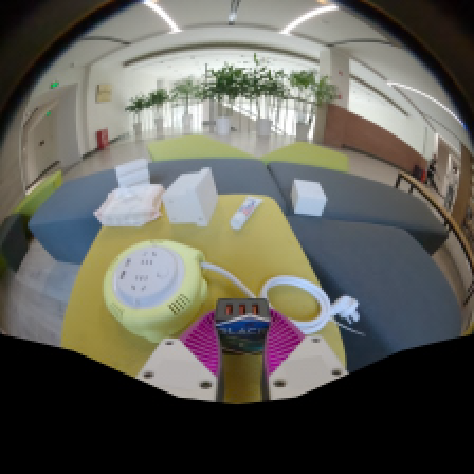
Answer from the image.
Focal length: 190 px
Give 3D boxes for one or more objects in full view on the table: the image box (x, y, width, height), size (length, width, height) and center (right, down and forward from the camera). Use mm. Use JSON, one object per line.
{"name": "round yellow power strip", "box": [104, 239, 103, 104], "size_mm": [132, 131, 49], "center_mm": [-105, 64, 213]}

